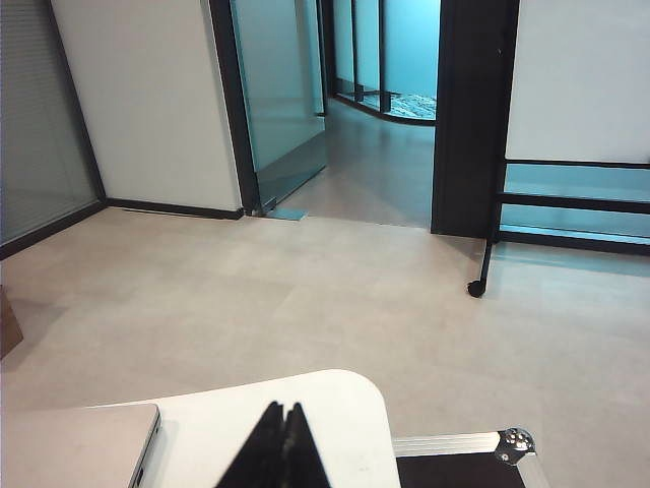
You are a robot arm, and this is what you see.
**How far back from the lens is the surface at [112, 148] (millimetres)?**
Depth: 2739 mm.

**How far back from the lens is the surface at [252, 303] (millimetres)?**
Depth: 1826 mm.

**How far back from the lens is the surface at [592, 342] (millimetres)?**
Depth: 1495 mm.

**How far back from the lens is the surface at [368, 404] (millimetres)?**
Depth: 418 mm.

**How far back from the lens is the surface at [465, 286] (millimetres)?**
Depth: 1839 mm.

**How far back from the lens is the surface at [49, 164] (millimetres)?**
Depth: 2565 mm.

